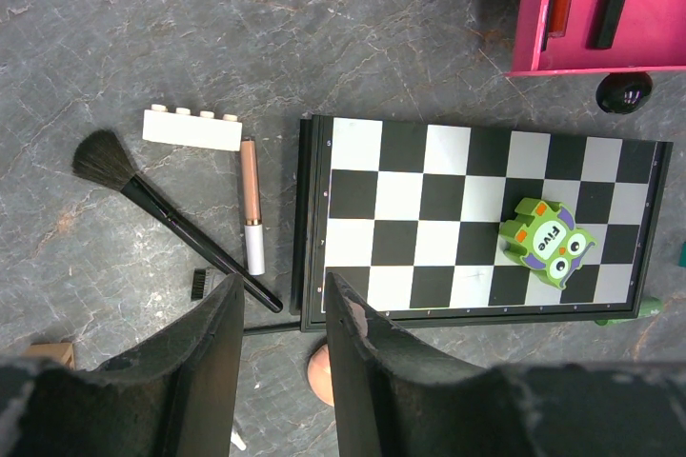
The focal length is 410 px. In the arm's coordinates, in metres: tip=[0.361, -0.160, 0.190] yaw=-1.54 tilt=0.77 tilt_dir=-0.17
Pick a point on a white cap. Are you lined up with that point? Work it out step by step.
White cap: pixel (254, 250)
Spot straight below the gripper: (242, 224)
Error right in the picture ≈ 0.008 m
Error up in the picture ≈ -0.020 m
Picture right, in the arm's axes = (cos(yaw), sin(yaw)) = (cos(-1.54), sin(-1.54)) = (0.031, -1.000)
Picture up, in the arm's axes = (-sin(yaw), cos(yaw)) = (1.000, 0.031)
Move = error right × picture right + error up × picture up = 0.008 × (0.031, -1.000) + (-0.020) × (1.000, 0.031) = (-0.020, -0.009) m
Goal = tip + move = (0.361, -0.160) + (-0.020, -0.009) = (0.341, -0.169) m
Distance to move = √((-0.020)² + (-0.009)²) = 0.022 m
Lined up (within 0.02 m)? 0.022 ≥ 0.02, so no
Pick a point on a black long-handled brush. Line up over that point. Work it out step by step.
Black long-handled brush: pixel (165, 214)
Spot straight below the gripper: (242, 224)
Error right in the picture ≈ -0.056 m
Error up in the picture ≈ 0.009 m
Picture right, in the arm's axes = (cos(yaw), sin(yaw)) = (cos(-1.54), sin(-1.54)) = (0.031, -1.000)
Picture up, in the arm's axes = (-sin(yaw), cos(yaw)) = (1.000, 0.031)
Move = error right × picture right + error up × picture up = -0.056 × (0.031, -1.000) + 0.009 × (1.000, 0.031) = (0.007, 0.056) m
Goal = tip + move = (0.361, -0.160) + (0.007, 0.056) = (0.368, -0.104) m
Distance to move = √(0.007² + 0.056²) = 0.056 m
Lined up before moving (within 0.02 m)? 0.056 ≥ 0.02, so no
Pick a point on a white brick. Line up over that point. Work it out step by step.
White brick: pixel (193, 127)
Spot straight below the gripper: (242, 224)
Error right in the picture ≈ -0.033 m
Error up in the picture ≈ 0.069 m
Picture right, in the arm's axes = (cos(yaw), sin(yaw)) = (cos(-1.54), sin(-1.54)) = (0.031, -1.000)
Picture up, in the arm's axes = (-sin(yaw), cos(yaw)) = (1.000, 0.031)
Move = error right × picture right + error up × picture up = -0.033 × (0.031, -1.000) + 0.069 × (1.000, 0.031) = (0.068, 0.035) m
Goal = tip + move = (0.361, -0.160) + (0.068, 0.035) = (0.429, -0.125) m
Distance to move = √(0.068² + 0.035²) = 0.076 m
Lined up before moving (within 0.02 m)? 0.076 ≥ 0.02, so no
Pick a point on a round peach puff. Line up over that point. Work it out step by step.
Round peach puff: pixel (317, 374)
Spot straight below the gripper: (242, 224)
Error right in the picture ≈ 0.061 m
Error up in the picture ≈ -0.129 m
Picture right, in the arm's axes = (cos(yaw), sin(yaw)) = (cos(-1.54), sin(-1.54)) = (0.031, -1.000)
Picture up, in the arm's axes = (-sin(yaw), cos(yaw)) = (1.000, 0.031)
Move = error right × picture right + error up × picture up = 0.061 × (0.031, -1.000) + (-0.129) × (1.000, 0.031) = (-0.127, -0.065) m
Goal = tip + move = (0.361, -0.160) + (-0.127, -0.065) = (0.234, -0.225) m
Distance to move = √((-0.127)² + (-0.065)²) = 0.143 m
Lined up before moving (within 0.02 m)? 0.143 ≥ 0.02, so no
